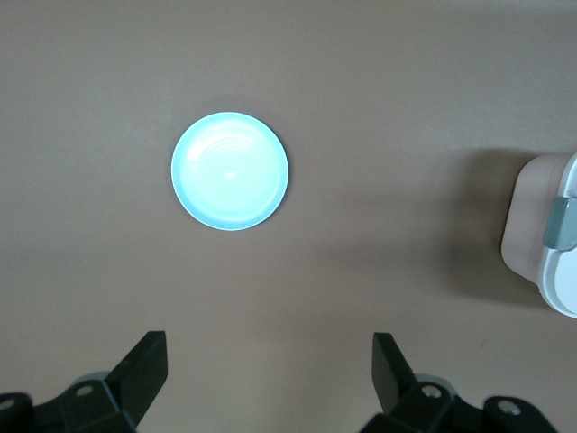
Which horizontal and vertical shift centers the end effector on the box near (544, 234) (cm)? Positive means left and down.
=> (-32.9, -2.1)
Along the tool's pointing axis, how far past the tip is the box near (544, 234) (cm)?
=> 27.5
